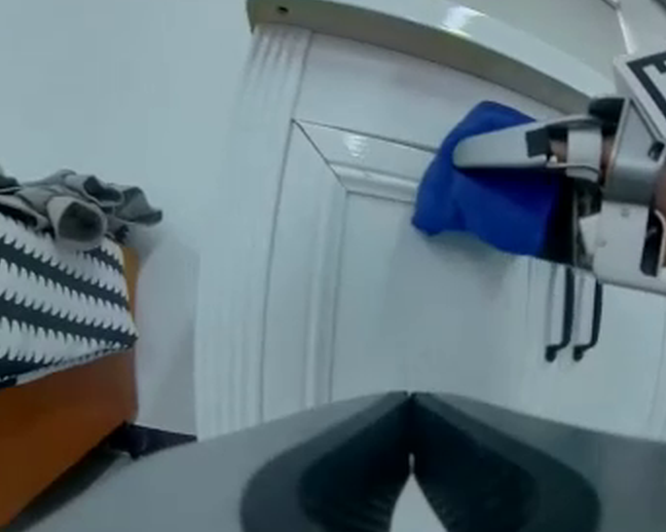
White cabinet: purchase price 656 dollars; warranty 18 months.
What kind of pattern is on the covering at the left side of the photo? It has dark and white stripes with jagged, sawtooth-like edges.
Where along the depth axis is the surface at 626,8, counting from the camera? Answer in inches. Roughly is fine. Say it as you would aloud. thirty-seven inches
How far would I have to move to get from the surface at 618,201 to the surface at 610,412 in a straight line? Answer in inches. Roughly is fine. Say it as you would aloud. thirteen inches
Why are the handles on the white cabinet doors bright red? They aren't red; the door handles are black.
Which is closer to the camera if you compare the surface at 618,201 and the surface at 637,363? the surface at 618,201
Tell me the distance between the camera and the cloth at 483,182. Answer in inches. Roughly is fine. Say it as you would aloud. seven inches
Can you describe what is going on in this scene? A robotic gripper on the right holds a cloth against a white panelled cabinet door, as if wiping it. To the left, a crumpled grey fabric lies on top of something with a patterned cover and an orange-brown base. The dark jaws of another gripper show at the bottom edge.
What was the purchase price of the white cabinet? The white cabinet's purchase price was 656 dollars.
